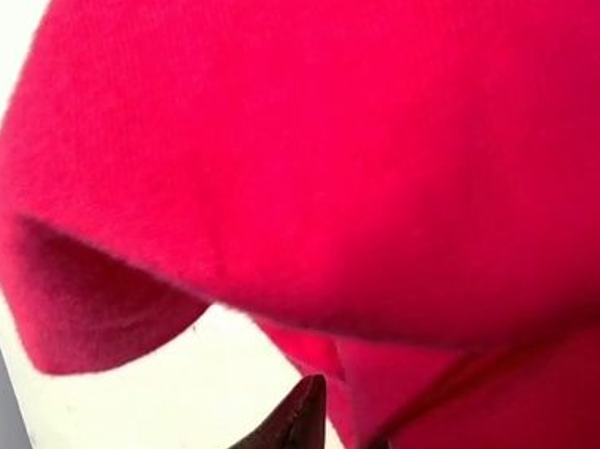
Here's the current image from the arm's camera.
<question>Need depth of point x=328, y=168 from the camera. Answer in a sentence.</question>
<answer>Point x=328, y=168 appears at a camera distance of 2.7 inches.</answer>
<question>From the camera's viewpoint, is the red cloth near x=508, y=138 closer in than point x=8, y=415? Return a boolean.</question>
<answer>true</answer>
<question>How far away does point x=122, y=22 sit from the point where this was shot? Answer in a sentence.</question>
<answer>From the lens, point x=122, y=22 is about 2.7 inches away.</answer>
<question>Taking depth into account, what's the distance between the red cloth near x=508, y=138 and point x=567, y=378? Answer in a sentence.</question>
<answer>Measured in 3D, the distance from the red cloth near x=508, y=138 to point x=567, y=378 is 1.3 inches.</answer>
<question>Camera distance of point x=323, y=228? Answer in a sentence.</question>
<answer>Looking through the camera, point x=323, y=228 is about 2.7 inches away.</answer>
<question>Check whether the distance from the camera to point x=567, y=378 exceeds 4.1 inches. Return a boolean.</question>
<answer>false</answer>
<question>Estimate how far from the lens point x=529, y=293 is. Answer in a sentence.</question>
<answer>The distance between the lens and point x=529, y=293 is 2.6 inches.</answer>
